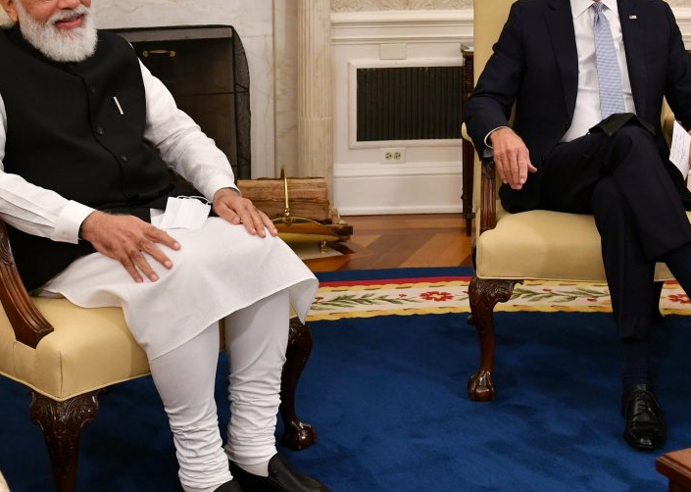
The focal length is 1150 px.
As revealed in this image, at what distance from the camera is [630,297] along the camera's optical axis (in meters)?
2.89

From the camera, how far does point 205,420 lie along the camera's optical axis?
7.75ft

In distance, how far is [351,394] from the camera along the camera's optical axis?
10.3 ft

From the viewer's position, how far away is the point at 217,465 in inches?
93.4

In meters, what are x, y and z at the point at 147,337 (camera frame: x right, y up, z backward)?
(-0.40, -0.18, -2.30)

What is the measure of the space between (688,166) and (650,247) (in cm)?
39

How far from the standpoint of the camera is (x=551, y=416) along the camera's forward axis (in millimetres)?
3009

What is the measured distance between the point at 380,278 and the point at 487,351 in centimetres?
116

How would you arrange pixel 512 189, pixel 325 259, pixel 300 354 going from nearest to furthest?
1. pixel 300 354
2. pixel 512 189
3. pixel 325 259

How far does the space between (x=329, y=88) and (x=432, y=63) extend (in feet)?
1.73

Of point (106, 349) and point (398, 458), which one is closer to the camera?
point (106, 349)

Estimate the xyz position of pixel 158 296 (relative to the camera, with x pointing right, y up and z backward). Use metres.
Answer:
(-0.38, -0.10, -2.32)

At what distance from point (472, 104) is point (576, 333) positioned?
86 centimetres

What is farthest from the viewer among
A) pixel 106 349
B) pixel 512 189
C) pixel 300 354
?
pixel 512 189

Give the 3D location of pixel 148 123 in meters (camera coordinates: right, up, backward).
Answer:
(-0.49, 0.31, -2.83)

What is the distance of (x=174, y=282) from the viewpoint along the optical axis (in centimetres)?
232

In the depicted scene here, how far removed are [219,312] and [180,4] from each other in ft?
9.53

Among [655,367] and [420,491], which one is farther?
[655,367]

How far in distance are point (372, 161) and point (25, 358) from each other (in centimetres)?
325

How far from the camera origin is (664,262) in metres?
2.92

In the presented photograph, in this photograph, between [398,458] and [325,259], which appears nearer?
[398,458]

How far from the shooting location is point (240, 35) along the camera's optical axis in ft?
16.6

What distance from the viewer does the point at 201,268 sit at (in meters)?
2.35
